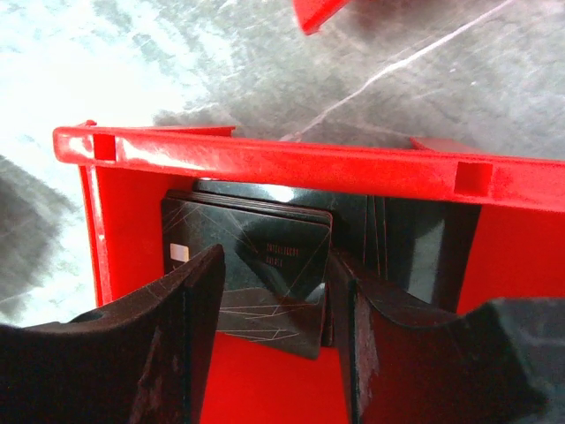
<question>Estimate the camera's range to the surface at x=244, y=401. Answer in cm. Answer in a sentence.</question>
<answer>The picture puts the surface at x=244, y=401 at a depth of 14.2 cm.</answer>
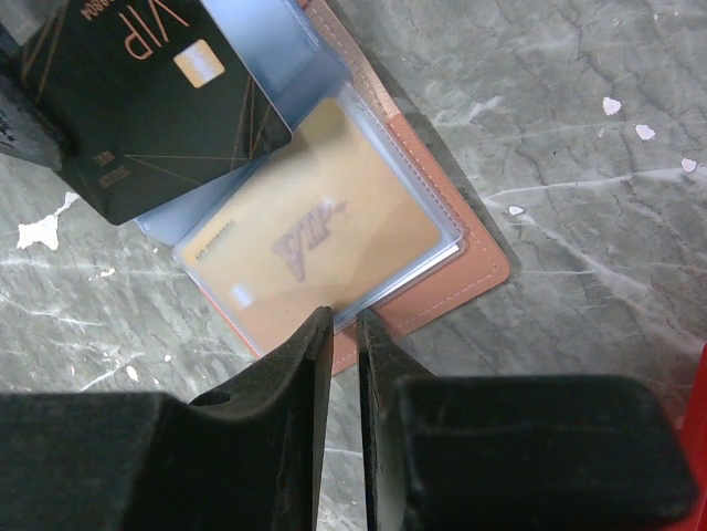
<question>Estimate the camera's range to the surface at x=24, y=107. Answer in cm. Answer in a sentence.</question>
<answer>The picture puts the surface at x=24, y=107 at a depth of 12.0 cm.</answer>
